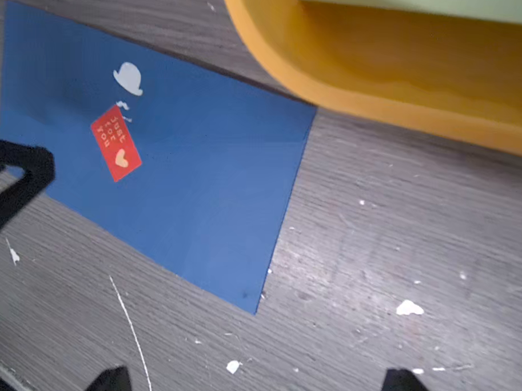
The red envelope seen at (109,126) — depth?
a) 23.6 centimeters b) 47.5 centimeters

a) 23.6 centimeters

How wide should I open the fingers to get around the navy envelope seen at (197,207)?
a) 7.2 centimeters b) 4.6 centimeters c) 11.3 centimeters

c) 11.3 centimeters

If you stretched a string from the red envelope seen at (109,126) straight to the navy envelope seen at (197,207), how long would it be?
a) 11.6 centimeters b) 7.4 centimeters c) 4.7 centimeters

b) 7.4 centimeters

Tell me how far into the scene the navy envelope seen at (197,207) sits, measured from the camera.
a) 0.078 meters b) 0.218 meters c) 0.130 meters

b) 0.218 meters

